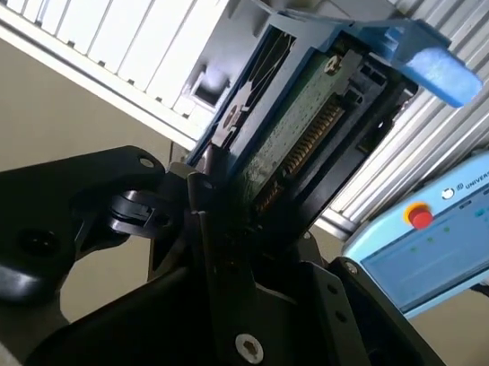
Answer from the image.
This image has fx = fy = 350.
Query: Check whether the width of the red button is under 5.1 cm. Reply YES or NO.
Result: YES
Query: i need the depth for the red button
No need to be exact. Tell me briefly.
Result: That's 49 cm.
